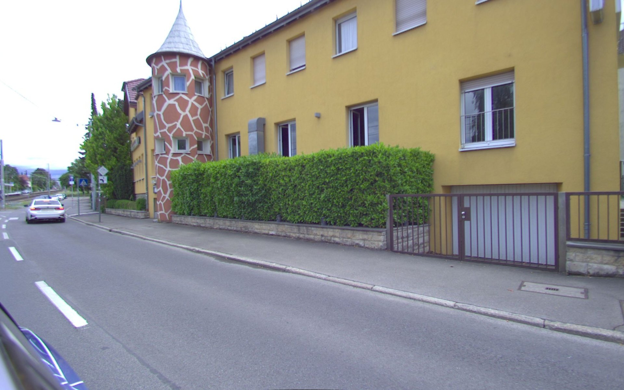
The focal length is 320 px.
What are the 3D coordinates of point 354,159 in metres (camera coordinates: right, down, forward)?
(1.23, -0.86, 8.41)

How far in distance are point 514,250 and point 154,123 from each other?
16.3 meters

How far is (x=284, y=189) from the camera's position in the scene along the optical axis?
10.2 metres

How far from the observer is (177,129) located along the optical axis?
16.0 metres

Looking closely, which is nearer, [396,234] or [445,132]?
[396,234]

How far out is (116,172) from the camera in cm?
2495

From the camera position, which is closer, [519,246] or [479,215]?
[519,246]

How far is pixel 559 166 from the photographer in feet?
25.1

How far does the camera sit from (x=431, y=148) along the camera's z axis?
9629 millimetres

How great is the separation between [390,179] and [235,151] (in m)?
11.3

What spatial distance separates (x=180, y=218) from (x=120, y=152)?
47.6 ft

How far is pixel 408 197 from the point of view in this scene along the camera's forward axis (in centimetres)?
762

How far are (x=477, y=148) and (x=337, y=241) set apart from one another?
465cm

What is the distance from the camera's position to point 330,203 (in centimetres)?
903

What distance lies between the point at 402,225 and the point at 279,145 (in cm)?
764

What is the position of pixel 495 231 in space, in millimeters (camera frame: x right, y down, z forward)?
(5232, 1009, 9030)

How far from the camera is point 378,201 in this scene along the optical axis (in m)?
8.04

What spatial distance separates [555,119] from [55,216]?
23.6m

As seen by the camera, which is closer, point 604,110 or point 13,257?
point 604,110

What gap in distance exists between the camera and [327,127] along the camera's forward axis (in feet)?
40.2

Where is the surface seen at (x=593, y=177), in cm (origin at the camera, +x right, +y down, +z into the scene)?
(637, -36, 720)

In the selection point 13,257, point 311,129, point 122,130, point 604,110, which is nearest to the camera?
point 604,110

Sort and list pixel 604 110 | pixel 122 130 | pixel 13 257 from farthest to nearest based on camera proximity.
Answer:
pixel 122 130, pixel 13 257, pixel 604 110
